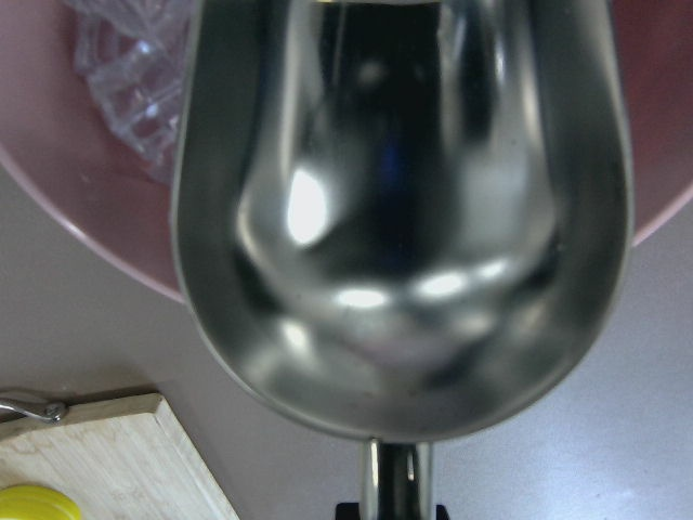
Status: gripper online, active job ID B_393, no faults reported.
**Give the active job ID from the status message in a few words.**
Job ID B_393

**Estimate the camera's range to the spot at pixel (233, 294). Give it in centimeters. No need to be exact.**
The spot at pixel (233, 294) sits about 12 cm away.

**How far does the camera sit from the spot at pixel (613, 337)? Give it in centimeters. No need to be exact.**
28 cm from the camera.

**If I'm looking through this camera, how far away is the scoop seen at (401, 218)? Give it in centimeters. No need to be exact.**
The depth is 12 cm.

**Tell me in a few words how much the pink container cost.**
Can't tell from the photo.

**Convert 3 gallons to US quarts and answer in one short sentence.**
Three US gallons equal 12 quarts.

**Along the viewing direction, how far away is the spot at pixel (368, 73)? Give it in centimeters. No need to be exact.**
Somewhere near 12 cm.

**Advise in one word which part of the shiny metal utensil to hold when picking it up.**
Handle

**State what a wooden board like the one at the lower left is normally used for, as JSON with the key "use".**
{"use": "cutting food"}

